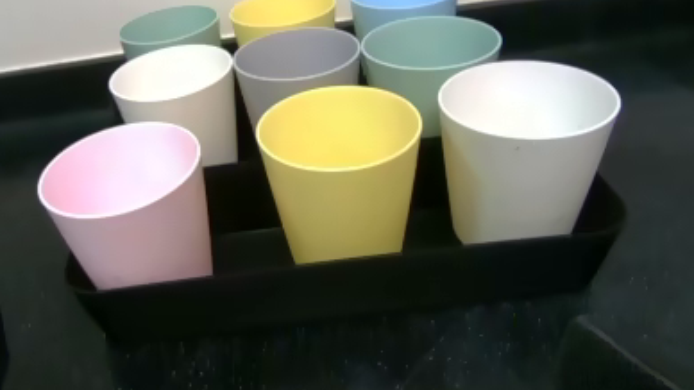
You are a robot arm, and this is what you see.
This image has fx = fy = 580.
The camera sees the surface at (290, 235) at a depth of 310mm.
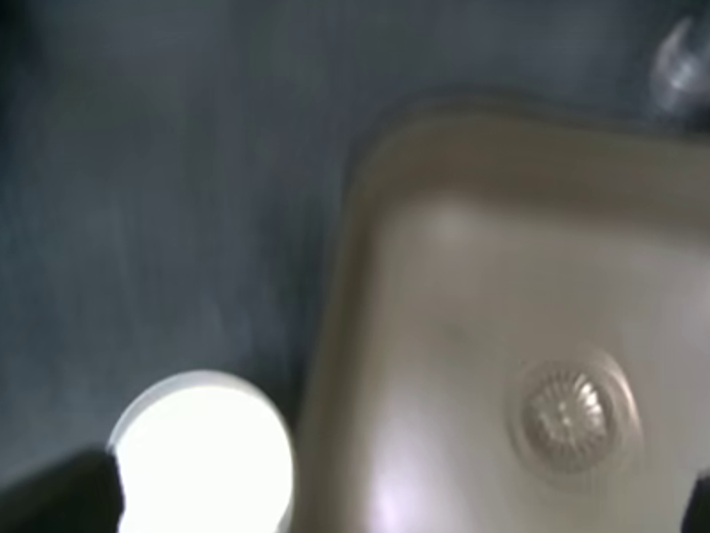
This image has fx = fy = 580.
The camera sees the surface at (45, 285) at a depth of 432mm.
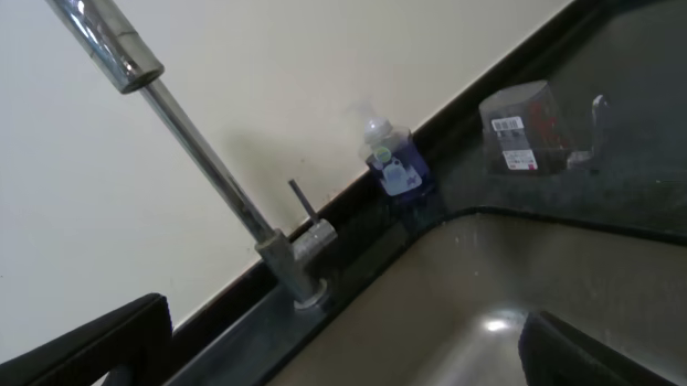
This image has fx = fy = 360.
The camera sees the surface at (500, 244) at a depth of 353mm.
